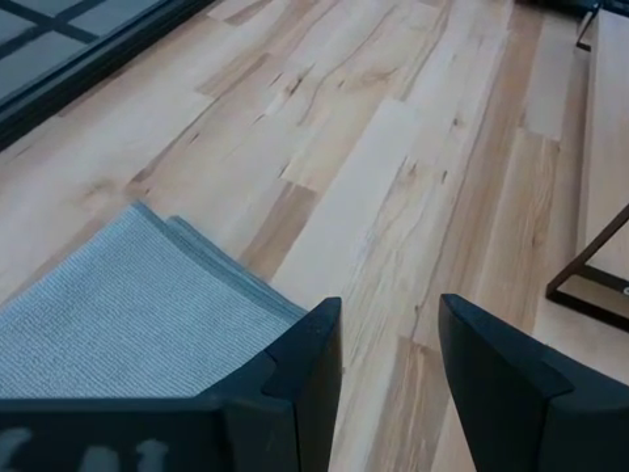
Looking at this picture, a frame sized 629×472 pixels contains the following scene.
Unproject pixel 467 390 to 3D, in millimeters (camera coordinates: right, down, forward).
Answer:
(31, 31, 83)

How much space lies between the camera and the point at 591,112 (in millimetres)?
363

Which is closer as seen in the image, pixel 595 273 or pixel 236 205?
pixel 595 273

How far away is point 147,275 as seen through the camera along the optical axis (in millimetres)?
260

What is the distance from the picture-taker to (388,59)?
455mm

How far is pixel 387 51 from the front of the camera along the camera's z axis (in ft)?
1.527

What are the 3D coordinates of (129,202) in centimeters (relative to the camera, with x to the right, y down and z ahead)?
(-13.2, -2.4, 31.6)

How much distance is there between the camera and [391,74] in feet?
1.445

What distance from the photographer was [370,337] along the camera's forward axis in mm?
268

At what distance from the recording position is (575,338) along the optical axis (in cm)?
27.8

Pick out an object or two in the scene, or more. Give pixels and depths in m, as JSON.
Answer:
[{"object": "grey cloth", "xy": [97, 315], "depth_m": 0.243}]

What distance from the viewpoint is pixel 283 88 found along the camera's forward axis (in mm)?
409

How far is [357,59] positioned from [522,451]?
44.6cm

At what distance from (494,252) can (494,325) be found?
0.255 meters

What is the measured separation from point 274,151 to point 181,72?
133mm

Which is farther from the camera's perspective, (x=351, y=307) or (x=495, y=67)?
(x=495, y=67)

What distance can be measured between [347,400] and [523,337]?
186 millimetres

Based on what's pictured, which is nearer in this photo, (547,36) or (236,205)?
(236,205)
